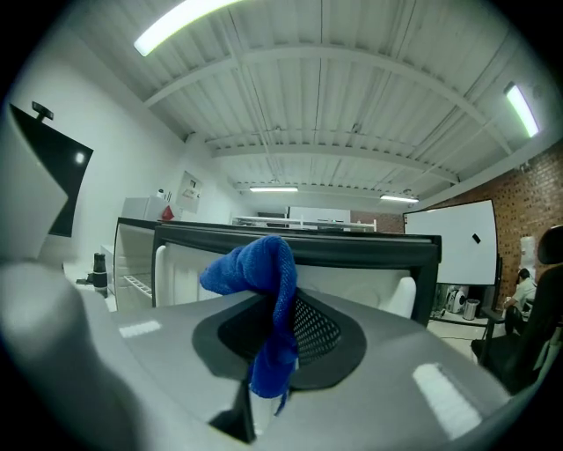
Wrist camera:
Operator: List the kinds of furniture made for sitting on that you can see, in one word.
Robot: Chair
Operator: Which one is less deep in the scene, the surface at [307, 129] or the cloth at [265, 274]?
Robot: the cloth at [265, 274]
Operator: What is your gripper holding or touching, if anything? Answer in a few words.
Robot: A blue cloth.
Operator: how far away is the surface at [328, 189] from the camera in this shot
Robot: 3.41 m
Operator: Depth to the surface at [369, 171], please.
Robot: 2.41 m
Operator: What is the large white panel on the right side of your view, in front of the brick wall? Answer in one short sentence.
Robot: It is a whiteboard.
